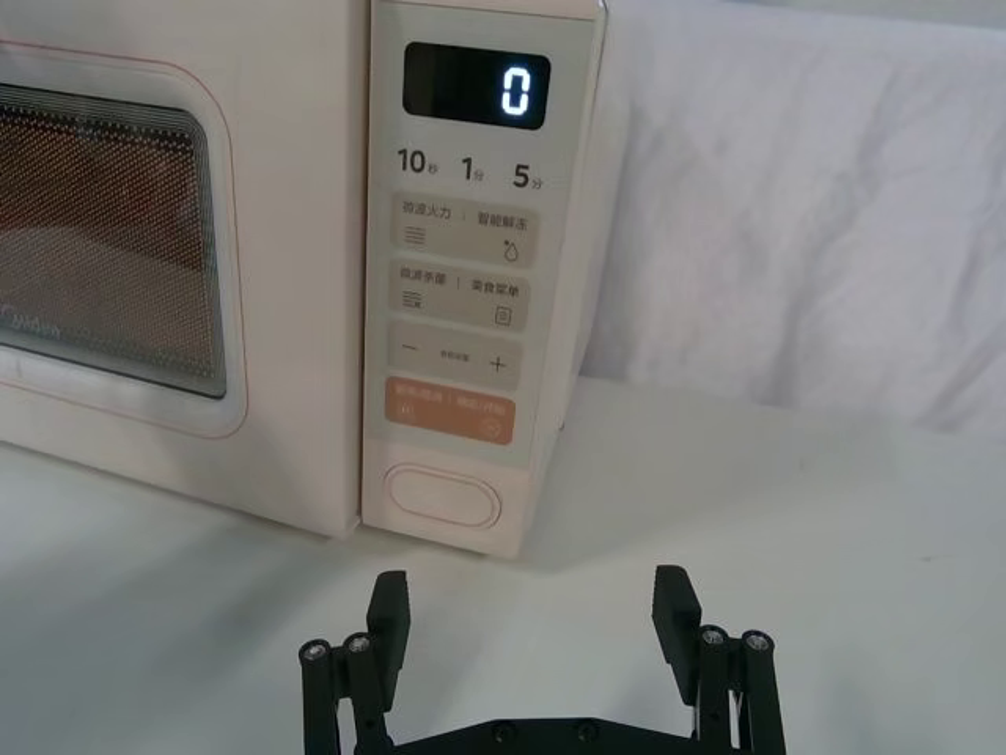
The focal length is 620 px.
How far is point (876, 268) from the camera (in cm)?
54.4
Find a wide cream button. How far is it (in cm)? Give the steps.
Pixel: (444, 497)
Endpoints: (384, 483), (501, 510)
Apparent size = √((501 - 384)² + (510 - 483)²) = 120 px
True size ≈ 5.7 cm
Depth = focal length · true size / apparent size = 620 · 5.7 / 120 = 29.4 cm
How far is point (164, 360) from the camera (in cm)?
30.5
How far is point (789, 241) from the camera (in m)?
0.549
